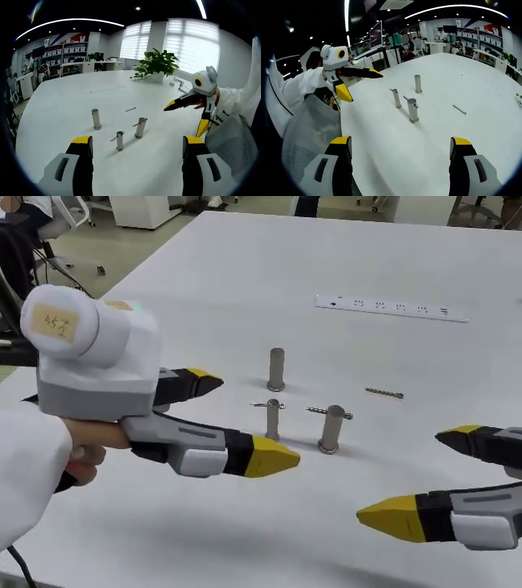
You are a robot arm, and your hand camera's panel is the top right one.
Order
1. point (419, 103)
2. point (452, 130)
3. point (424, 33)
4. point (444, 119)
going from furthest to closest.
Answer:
point (424, 33) → point (419, 103) → point (444, 119) → point (452, 130)

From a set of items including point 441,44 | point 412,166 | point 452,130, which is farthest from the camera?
point 441,44

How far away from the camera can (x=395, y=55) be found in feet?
6.396

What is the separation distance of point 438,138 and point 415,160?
70 millimetres

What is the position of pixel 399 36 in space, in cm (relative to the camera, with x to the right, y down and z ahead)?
(4.9, -139.1, 152.0)

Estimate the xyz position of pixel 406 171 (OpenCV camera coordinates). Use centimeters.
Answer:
(1.9, 13.5, 12.3)

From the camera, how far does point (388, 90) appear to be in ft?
1.205

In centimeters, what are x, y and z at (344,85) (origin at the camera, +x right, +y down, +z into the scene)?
(-10.7, -2.9, 15.1)

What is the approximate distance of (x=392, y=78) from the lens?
45.9 cm

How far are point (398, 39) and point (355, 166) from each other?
2.058 m

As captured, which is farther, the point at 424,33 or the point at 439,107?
the point at 424,33

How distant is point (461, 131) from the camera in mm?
154

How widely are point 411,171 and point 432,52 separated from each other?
3750 mm

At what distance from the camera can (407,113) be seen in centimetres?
24.2

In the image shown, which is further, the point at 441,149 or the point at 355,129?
the point at 355,129

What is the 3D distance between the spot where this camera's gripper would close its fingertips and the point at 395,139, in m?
0.068

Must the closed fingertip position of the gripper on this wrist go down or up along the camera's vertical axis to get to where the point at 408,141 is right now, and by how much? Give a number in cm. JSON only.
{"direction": "down", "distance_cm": 3.1}

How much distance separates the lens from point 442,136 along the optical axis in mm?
163

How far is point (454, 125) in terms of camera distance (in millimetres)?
171

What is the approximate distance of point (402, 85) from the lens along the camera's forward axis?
38.0 cm

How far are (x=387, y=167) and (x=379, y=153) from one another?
0.038 metres

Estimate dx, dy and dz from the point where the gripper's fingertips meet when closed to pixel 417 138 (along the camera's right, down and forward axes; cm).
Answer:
(4.3, 2.4, 5.0)

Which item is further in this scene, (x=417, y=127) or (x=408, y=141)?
(x=417, y=127)

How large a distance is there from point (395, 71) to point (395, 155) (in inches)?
19.43

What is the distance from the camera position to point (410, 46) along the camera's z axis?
6.918 ft

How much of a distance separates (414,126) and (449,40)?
14.118ft

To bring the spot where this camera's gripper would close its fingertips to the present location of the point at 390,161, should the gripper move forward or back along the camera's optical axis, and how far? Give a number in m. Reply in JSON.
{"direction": "forward", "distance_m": 0.020}
